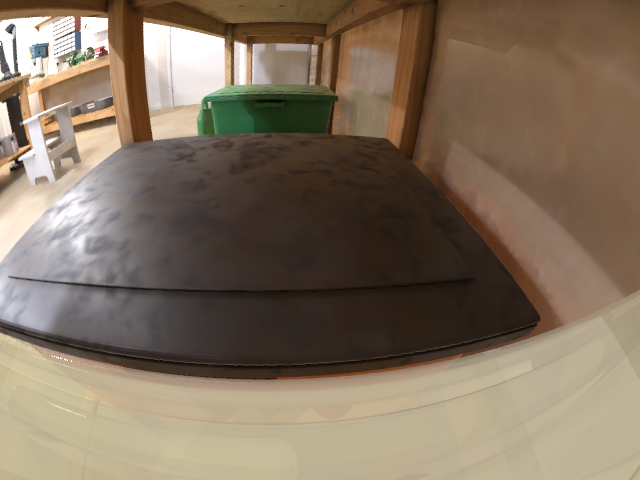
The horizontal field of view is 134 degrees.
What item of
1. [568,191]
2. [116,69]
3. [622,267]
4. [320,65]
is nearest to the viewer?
[622,267]

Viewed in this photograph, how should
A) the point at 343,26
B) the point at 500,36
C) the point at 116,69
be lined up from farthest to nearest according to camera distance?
the point at 343,26, the point at 116,69, the point at 500,36

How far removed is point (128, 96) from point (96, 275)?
0.420 meters

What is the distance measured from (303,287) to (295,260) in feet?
0.088

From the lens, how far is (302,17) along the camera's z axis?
96.9 cm

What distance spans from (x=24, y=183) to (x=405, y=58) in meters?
2.719

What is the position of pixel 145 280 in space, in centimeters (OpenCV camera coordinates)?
(-12.4, 2.9, 16.7)

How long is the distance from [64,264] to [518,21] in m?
0.536

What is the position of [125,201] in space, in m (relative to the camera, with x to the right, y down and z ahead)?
(-0.216, -0.043, 0.250)

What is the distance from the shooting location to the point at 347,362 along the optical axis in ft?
0.482

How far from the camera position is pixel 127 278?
16.6cm

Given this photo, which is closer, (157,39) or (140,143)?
(140,143)

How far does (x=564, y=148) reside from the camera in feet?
0.604

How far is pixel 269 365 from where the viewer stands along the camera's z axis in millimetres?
142

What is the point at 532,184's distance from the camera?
0.236 meters

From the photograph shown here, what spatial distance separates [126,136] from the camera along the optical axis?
1.401 ft

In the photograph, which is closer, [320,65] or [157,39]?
[320,65]

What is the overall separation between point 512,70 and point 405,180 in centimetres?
20.7

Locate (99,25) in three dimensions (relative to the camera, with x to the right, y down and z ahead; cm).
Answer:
(-304.9, -296.6, 205.6)

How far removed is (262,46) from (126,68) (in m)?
2.121

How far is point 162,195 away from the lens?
0.862 feet

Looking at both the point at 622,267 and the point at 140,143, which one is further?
the point at 140,143

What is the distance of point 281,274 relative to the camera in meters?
0.185
